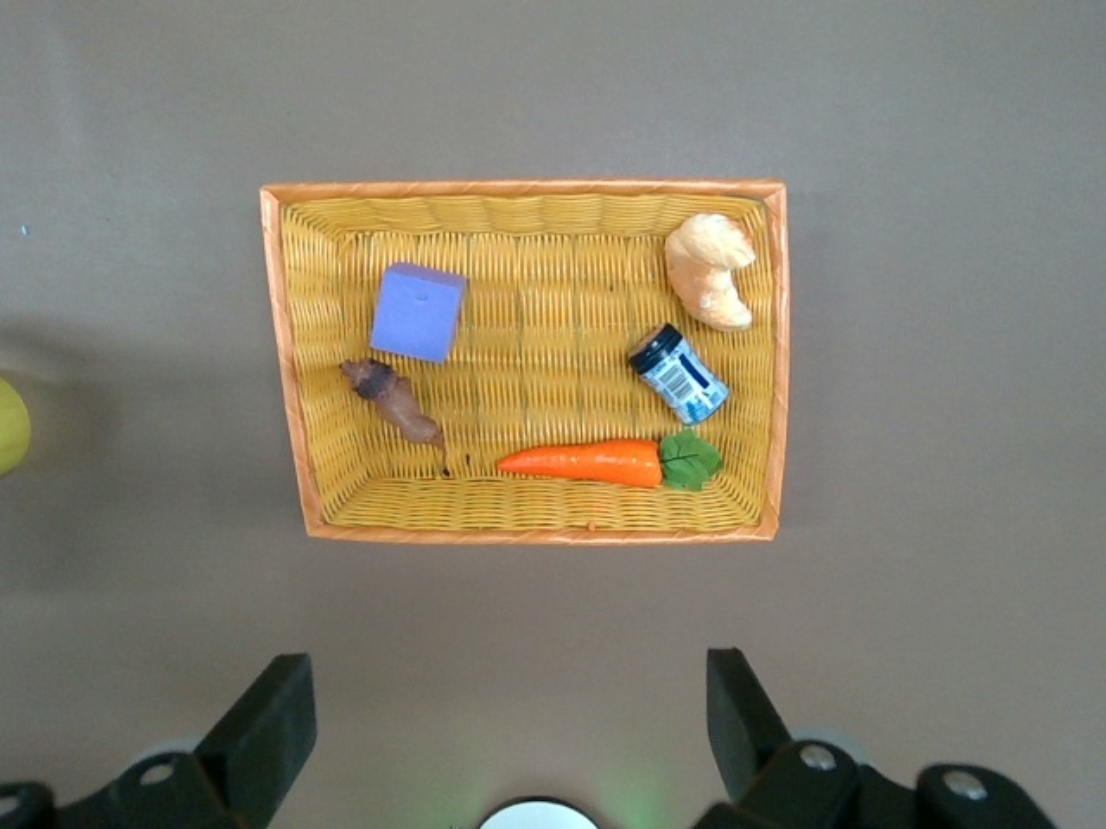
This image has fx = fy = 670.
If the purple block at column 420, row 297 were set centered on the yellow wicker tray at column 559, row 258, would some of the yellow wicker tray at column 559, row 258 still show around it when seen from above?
yes

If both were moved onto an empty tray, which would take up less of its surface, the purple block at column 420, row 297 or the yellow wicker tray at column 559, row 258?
the purple block

